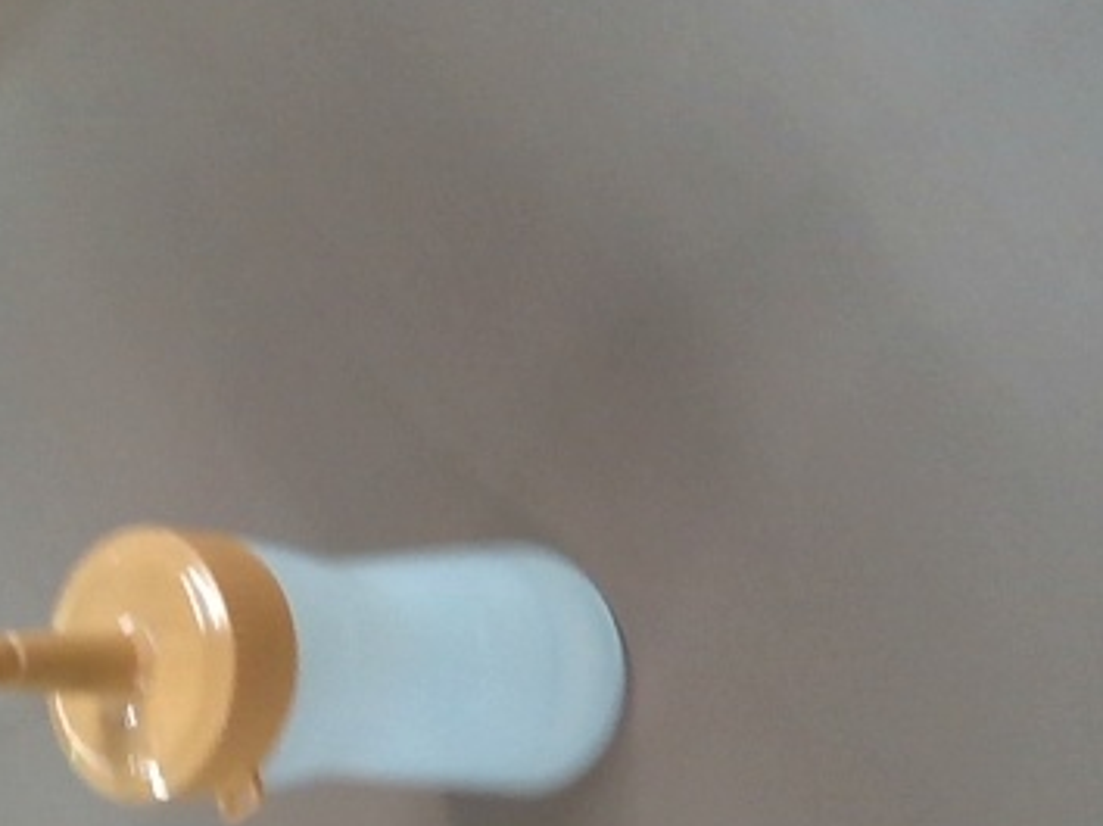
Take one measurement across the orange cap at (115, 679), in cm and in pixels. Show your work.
True size ≈ 5.2 cm
Opposite edges: (99, 789), (138, 527)
Apparent size = √((138 - 99)² + (789 - 527)²) = 265 px
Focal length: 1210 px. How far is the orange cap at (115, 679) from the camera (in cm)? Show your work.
Distance from the camera = focal length · true size / apparent size = 1210 · 5.2 / 265 = 23.7 cm
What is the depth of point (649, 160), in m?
0.359
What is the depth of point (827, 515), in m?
0.318
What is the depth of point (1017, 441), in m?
0.295
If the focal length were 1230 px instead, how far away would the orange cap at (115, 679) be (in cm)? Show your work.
Distance from the camera = focal length · true size / apparent size = 1230 · 5.2 / 265 = 24.1 cm
